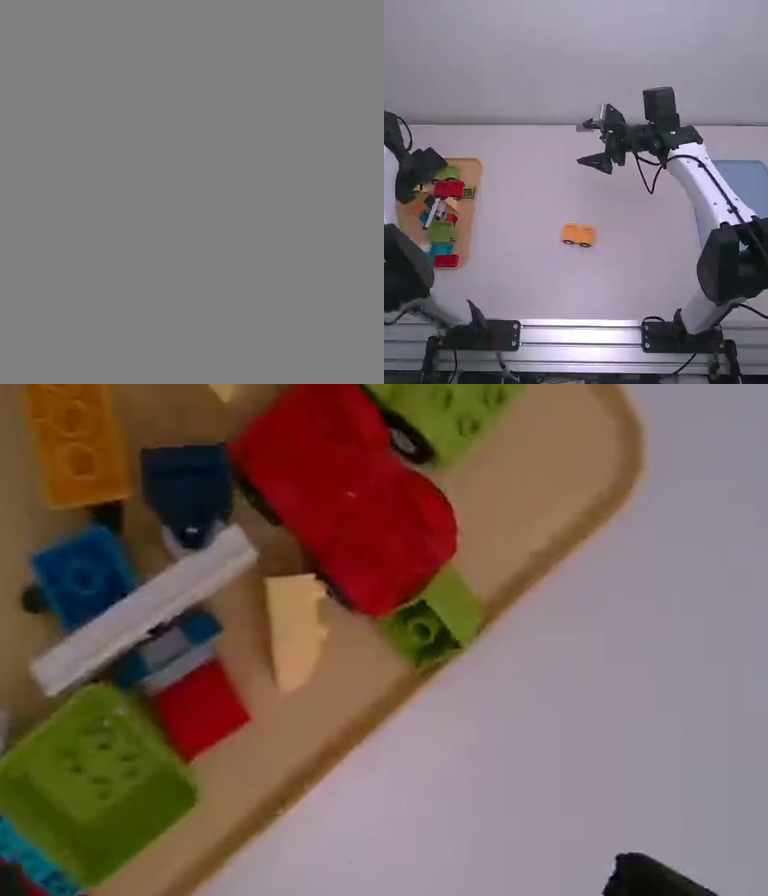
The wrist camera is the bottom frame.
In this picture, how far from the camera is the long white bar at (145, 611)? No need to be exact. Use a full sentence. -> Relative to the camera, the long white bar at (145, 611) sits at a depth of 23 centimetres.
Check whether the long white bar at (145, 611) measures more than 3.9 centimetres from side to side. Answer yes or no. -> No.
